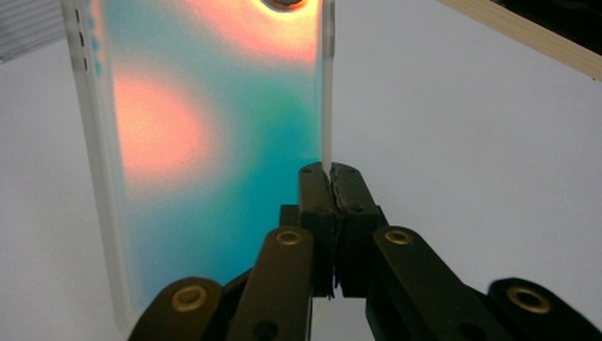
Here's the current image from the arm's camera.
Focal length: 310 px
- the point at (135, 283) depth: 14 cm.
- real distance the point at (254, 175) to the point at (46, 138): 17 cm.
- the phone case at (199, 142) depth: 12 cm.
